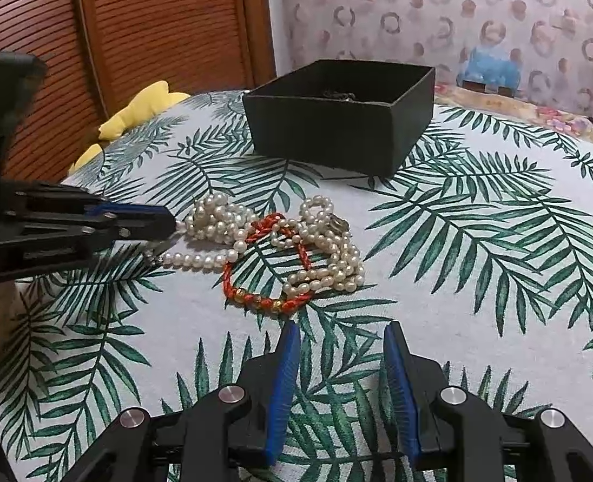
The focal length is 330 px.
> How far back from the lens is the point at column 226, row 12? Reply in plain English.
The camera is separated from the point at column 226, row 12 by 1.117 metres.
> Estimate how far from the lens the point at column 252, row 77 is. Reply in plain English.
The camera sees the point at column 252, row 77 at a depth of 1.391 metres.
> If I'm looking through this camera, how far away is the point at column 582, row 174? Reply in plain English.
Relative to the camera, the point at column 582, row 174 sits at a depth of 0.204 metres.
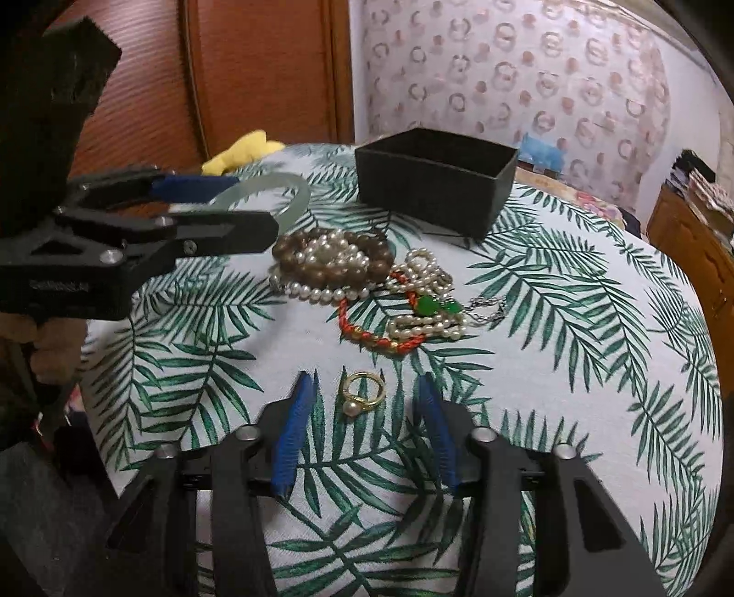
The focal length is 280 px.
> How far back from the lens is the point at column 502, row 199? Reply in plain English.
The camera is separated from the point at column 502, row 199 by 0.222 metres.
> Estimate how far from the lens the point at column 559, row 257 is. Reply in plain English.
The camera sees the point at column 559, row 257 at a depth of 0.199 metres.
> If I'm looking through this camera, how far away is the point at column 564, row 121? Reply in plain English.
Relative to the camera, the point at column 564, row 121 sits at a depth of 1.210 metres.
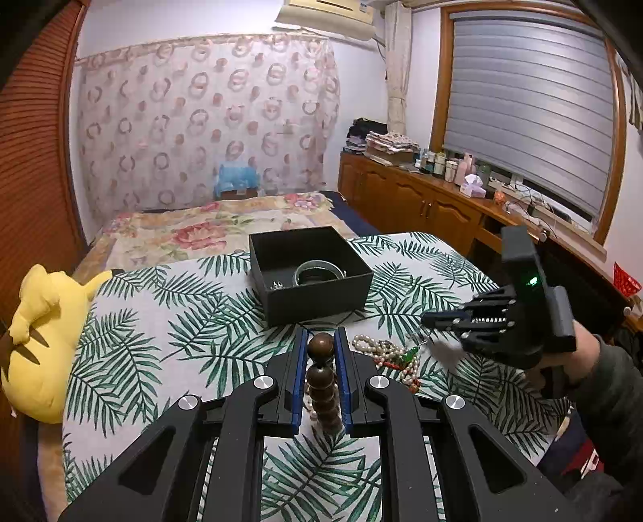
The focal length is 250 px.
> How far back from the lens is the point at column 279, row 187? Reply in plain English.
The camera is separated from the point at column 279, row 187 by 2.095 metres.
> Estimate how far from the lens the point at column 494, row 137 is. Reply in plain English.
The camera sees the point at column 494, row 137 at a depth of 1.216 metres.
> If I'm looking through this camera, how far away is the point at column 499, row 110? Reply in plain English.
Relative to the camera, the point at column 499, row 110 sits at a depth of 1.091 metres.
